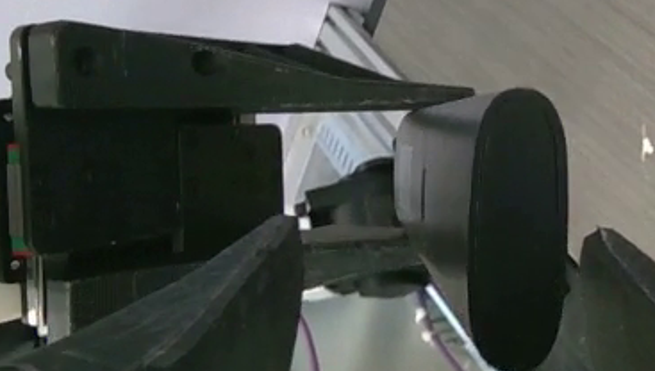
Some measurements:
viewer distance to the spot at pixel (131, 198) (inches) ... 9.1
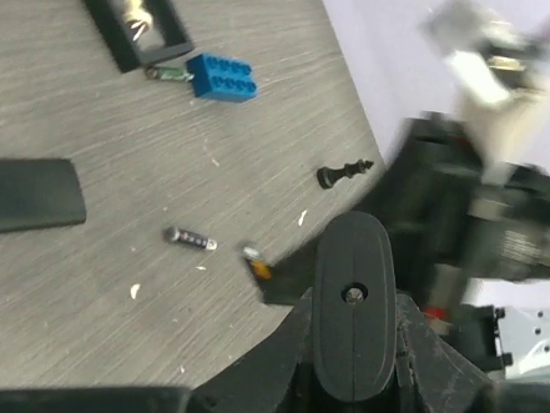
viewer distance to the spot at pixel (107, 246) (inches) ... 13.8
